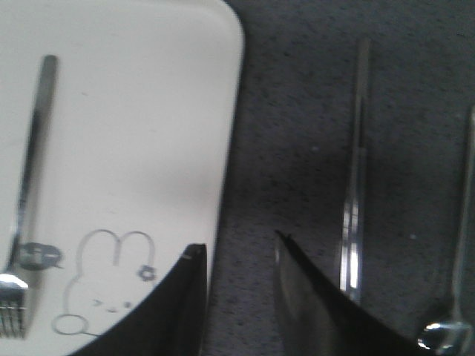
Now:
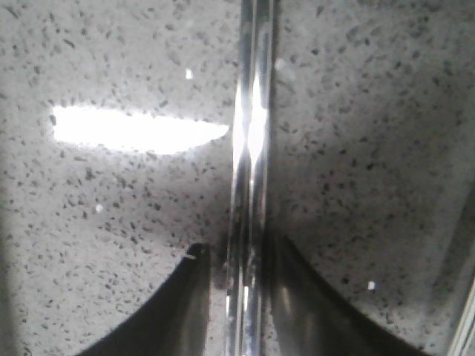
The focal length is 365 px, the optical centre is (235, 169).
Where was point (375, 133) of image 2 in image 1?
[408, 158]
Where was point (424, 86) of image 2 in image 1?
[425, 138]
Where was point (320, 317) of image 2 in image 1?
on the gripper
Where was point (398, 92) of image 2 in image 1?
[415, 141]
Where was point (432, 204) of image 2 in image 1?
[437, 191]
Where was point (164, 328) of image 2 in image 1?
on the gripper
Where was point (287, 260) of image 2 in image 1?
on the gripper
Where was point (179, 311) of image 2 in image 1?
on the gripper
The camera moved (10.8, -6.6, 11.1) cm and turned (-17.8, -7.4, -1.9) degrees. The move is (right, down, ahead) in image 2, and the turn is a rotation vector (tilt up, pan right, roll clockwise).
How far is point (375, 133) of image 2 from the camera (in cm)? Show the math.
Match in image 1: (408, 158)
Lens distortion: small
Without the rotation = (408, 158) rotated by (17.8, 7.4, 1.9) degrees = (486, 41)
Parallax in x = 486 − 375 = 111 px
Pixels from centre = 486 − 235 = 251 px
Depth = (focal length × move right − pixels from centre × move ahead) / parallax = (365 × 10.8 − 251 × 11.1) / 111 = (3942 − 2786.1) / 111 = 1155.9 / 111 = 10.4 cm
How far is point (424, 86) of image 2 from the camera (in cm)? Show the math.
Match in image 1: (425, 138)
Lens distortion: small
Without the rotation = (425, 138) rotated by (17.8, 7.4, 1.9) degrees = (512, 17)
Parallax in x = 512 − 424 = 88 px
Pixels from centre = 512 − 235 = 277 px
Depth = (focal length × move right − pixels from centre × move ahead) / parallax = (365 × 10.8 − 277 × 11.1) / 88 = (3942 − 3074.7) / 88 = 867.3 / 88 = 9.9 cm
